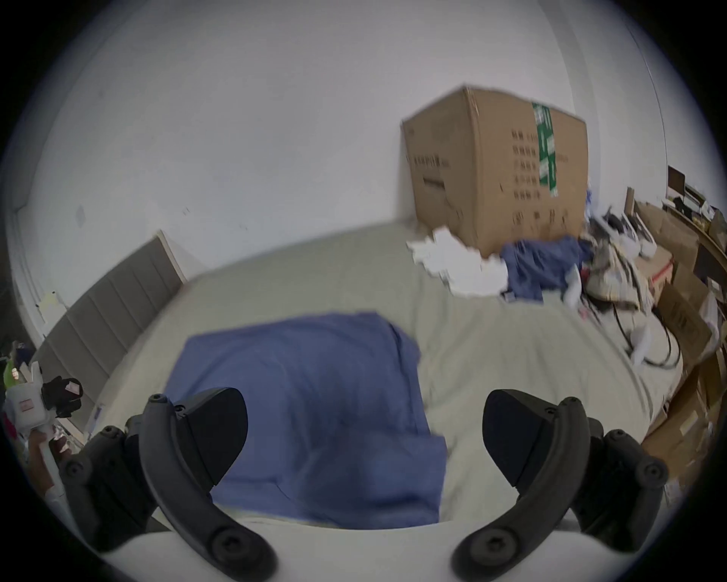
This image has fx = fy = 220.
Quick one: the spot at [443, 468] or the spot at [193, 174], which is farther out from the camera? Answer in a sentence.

The spot at [193, 174], it's more distant.

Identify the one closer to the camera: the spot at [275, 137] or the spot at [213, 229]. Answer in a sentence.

The spot at [275, 137] is closer to the camera.

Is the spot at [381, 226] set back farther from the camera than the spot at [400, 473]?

Yes

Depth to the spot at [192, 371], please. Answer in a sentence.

It's roughly 43.2cm from the lens.

